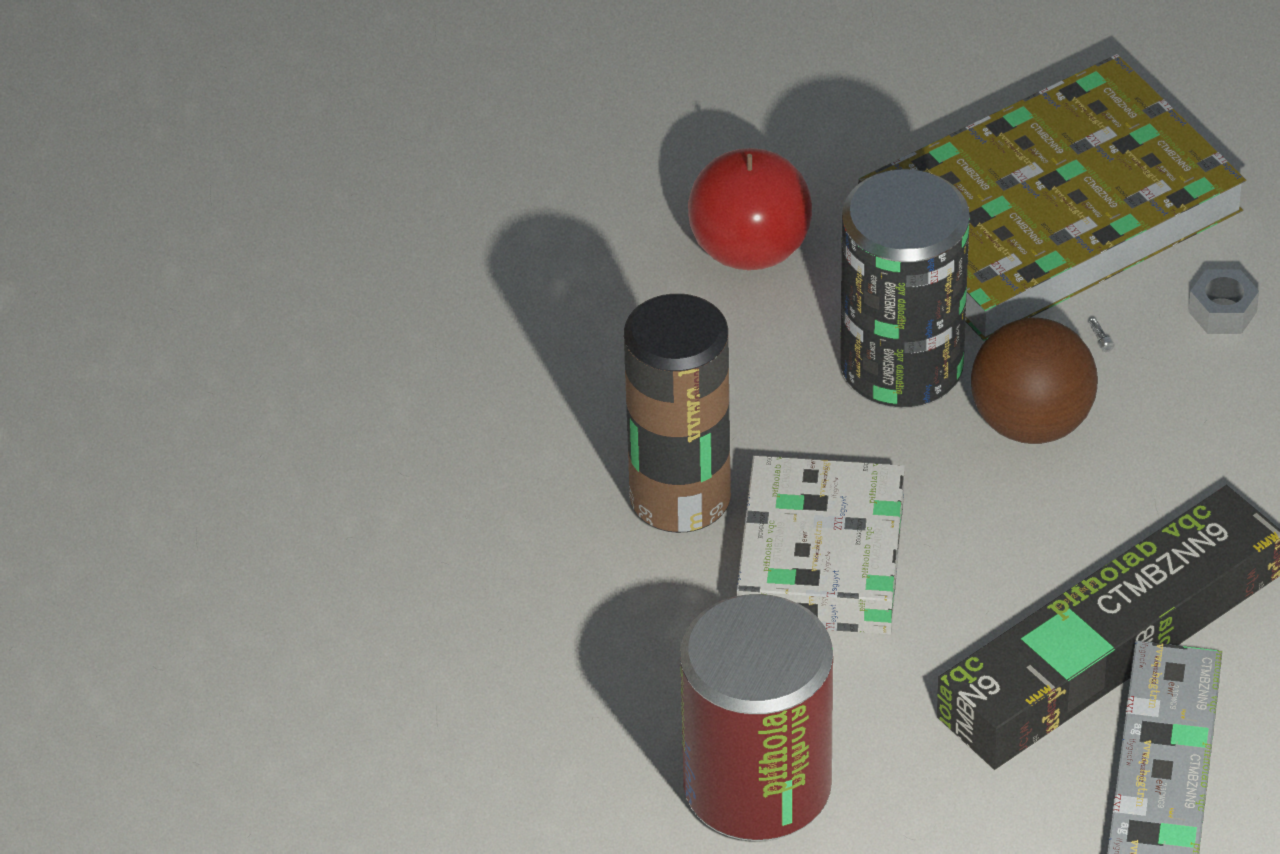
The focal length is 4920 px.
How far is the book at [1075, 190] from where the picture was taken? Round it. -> roughly 2.7 m
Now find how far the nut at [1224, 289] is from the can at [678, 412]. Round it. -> roughly 0.4 m
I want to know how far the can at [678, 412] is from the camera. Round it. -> roughly 2.5 m
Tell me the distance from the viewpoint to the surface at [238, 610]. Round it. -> roughly 2.5 m
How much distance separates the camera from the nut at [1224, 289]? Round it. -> roughly 2.7 m
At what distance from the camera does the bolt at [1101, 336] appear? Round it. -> roughly 2.6 m
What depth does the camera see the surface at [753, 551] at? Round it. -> roughly 2.5 m
